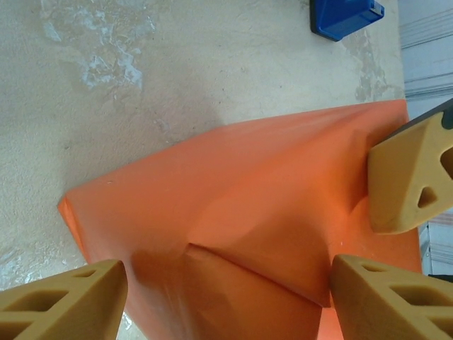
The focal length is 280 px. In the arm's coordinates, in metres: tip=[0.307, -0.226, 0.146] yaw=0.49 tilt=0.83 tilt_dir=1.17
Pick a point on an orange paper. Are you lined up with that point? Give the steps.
Orange paper: at (227, 226)
Where the gripper would land, going straight down: (226, 269)
Gap right in the picture ~ -0.014 m
Gap up in the picture ~ 0.019 m
Picture right, in the arm's axes = (cos(yaw), sin(yaw)) = (cos(0.49), sin(0.49)) = (0.882, 0.471)
Picture up, in the arm's axes = (-sin(yaw), cos(yaw)) = (-0.471, 0.882)
Move = gap right * picture right + gap up * picture up = -0.014 * (0.882, 0.471) + 0.019 * (-0.471, 0.882) = (-0.021, 0.010) m
Goal = tip + move = (0.307, -0.226) + (-0.021, 0.010) = (0.286, -0.216) m
Length of the move = sqrt((-0.021)**2 + 0.010**2) = 0.023 m
Lined up (within 0.02 m)? 0.023 >= 0.02, so no
